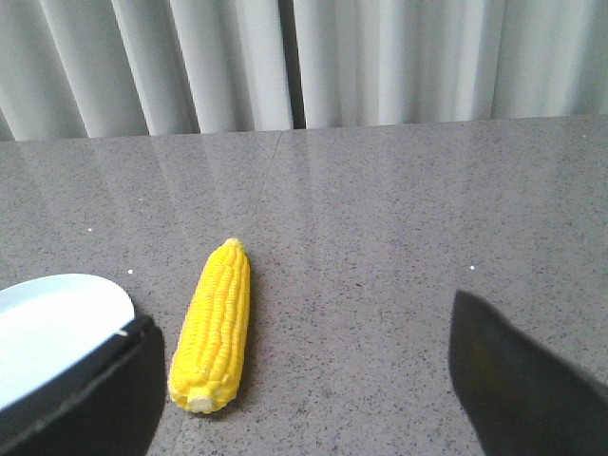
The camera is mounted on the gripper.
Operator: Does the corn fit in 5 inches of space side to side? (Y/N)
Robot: Y
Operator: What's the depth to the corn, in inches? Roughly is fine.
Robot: 13
